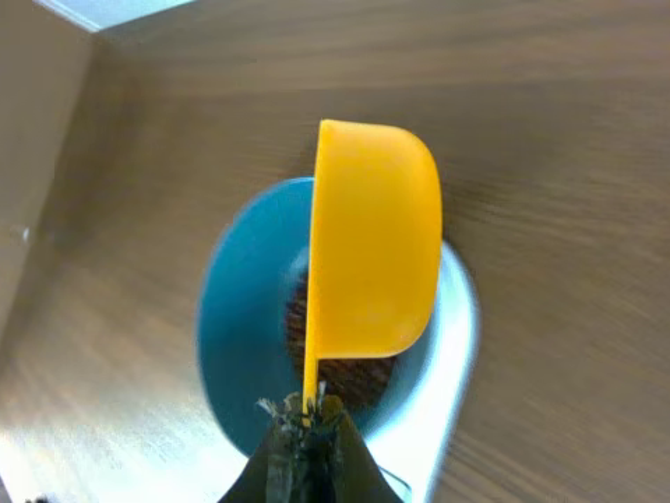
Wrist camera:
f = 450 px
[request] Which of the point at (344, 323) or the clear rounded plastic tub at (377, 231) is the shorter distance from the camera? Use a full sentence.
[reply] I don't see the clear rounded plastic tub anywhere in the frame.
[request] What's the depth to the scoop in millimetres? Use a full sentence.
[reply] The estimated depth of the scoop from the camera is 102 millimetres.
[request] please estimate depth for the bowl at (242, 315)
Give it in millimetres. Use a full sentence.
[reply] The camera is separated from the bowl at (242, 315) by 334 millimetres.
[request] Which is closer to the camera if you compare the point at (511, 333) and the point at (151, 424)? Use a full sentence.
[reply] In this photo, of the point at (511, 333) and the point at (151, 424), the one closer to the camera is the point at (511, 333).
